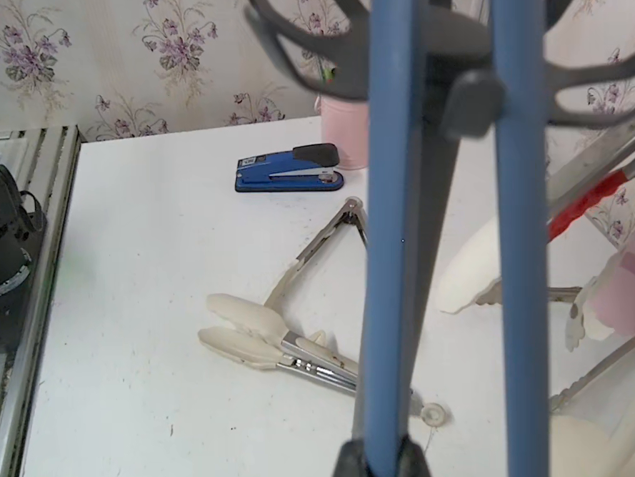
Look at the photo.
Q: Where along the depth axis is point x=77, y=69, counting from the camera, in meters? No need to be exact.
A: 0.79 m.
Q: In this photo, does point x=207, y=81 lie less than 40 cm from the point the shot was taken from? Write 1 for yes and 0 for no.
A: 0
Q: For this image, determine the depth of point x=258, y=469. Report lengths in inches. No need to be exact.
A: 18 in.
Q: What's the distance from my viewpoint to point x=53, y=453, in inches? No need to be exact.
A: 18 in.
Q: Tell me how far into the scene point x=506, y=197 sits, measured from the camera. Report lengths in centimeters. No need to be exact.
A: 7 cm.
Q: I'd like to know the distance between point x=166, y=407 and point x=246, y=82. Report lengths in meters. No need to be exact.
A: 0.55 m.
